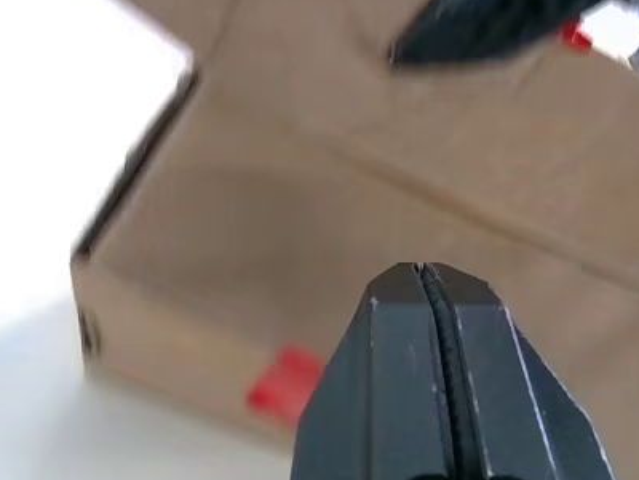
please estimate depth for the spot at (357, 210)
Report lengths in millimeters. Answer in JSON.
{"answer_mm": 175}
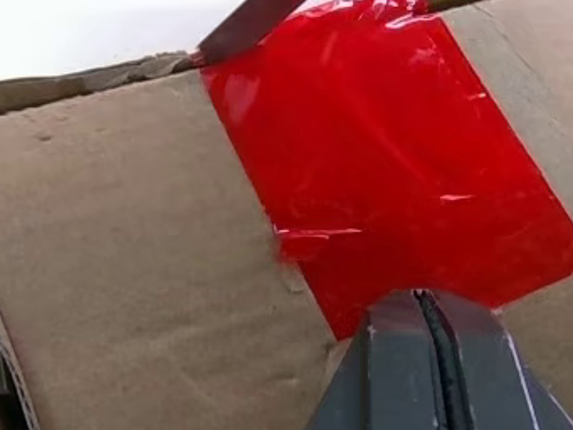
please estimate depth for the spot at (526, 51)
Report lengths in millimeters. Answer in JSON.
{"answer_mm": 142}
